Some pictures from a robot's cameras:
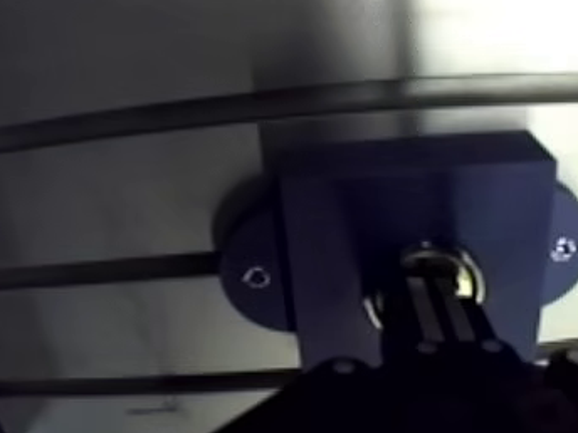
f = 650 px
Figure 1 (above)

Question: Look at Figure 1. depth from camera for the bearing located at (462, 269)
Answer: 17 centimetres

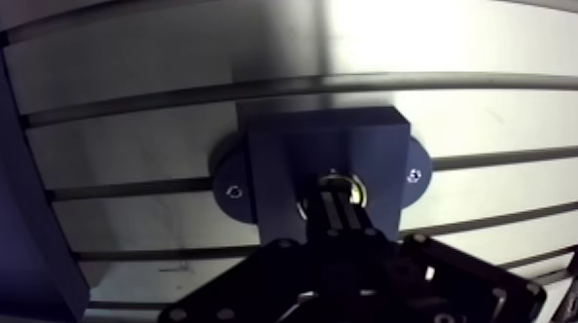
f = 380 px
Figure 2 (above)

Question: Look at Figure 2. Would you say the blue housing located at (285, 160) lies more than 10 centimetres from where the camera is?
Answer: yes

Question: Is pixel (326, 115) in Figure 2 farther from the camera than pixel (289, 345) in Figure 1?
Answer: no

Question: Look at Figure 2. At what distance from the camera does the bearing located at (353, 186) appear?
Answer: 17 centimetres

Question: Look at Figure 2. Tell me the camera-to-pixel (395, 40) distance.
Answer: 17 centimetres

